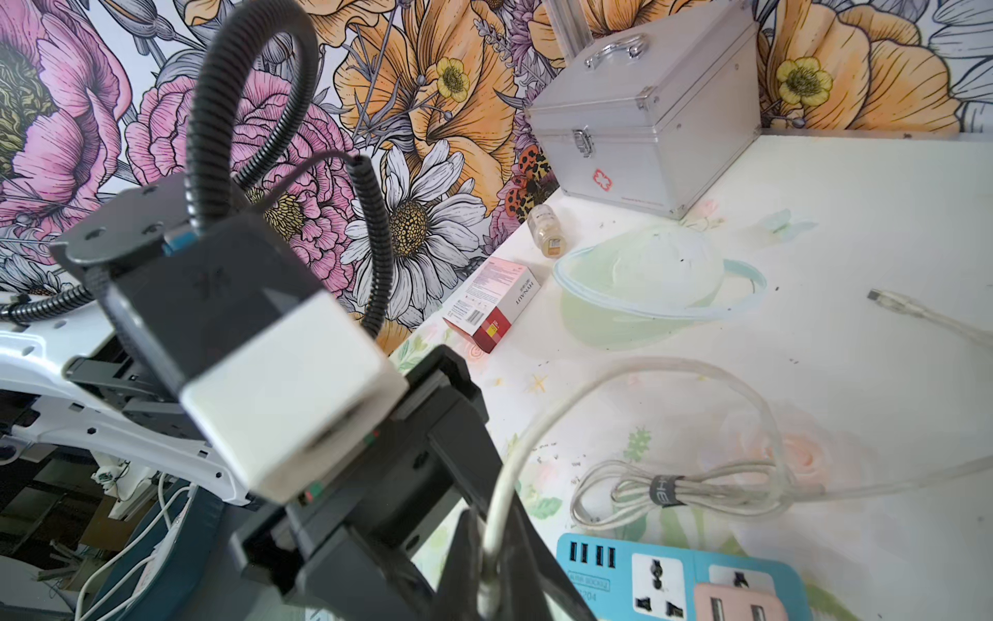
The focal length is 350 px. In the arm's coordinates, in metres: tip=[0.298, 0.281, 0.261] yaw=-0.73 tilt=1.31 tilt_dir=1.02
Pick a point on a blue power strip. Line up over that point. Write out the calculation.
Blue power strip: at (636, 580)
Where the gripper would land: (489, 523)
Gap right in the image ~ -0.022 m (as if seen from straight overhead; perspective puts the point's pixel right of the landing spot)
Gap up in the image ~ 0.027 m (as if seen from straight overhead; perspective puts the point's pixel below the landing spot)
Image right, in the arm's axes = (cos(yaw), sin(yaw)) = (cos(-0.73), sin(-0.73)) = (0.745, -0.667)
Image up, in the arm's axes = (-sin(yaw), cos(yaw)) = (0.667, 0.745)
Move = gap right * image right + gap up * image up = -0.022 * (0.745, -0.667) + 0.027 * (0.667, 0.745) = (0.002, 0.035) m
Target = tip + move = (0.298, 0.281) + (0.002, 0.035) = (0.300, 0.316) m
Distance to move = sqrt(0.002**2 + 0.035**2) = 0.035 m
Already lined up (within 0.02 m)? 0.035 >= 0.02, so no
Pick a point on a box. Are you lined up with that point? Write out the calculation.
Box: at (501, 287)
Where the gripper would land: (489, 523)
Gap right in the image ~ -0.114 m (as if seen from straight overhead; perspective puts the point's pixel right of the landing spot)
Gap up in the image ~ 0.377 m
Image right, in the arm's axes = (cos(yaw), sin(yaw)) = (cos(-0.73), sin(-0.73)) = (0.745, -0.667)
Image up, in the arm's axes = (-sin(yaw), cos(yaw)) = (0.667, 0.745)
Move = gap right * image right + gap up * image up = -0.114 * (0.745, -0.667) + 0.377 * (0.667, 0.745) = (0.167, 0.357) m
Target = tip + move = (0.298, 0.281) + (0.167, 0.357) = (0.465, 0.638) m
Distance to move = sqrt(0.167**2 + 0.357**2) = 0.394 m
Lined up (within 0.02 m)? 0.394 >= 0.02, so no
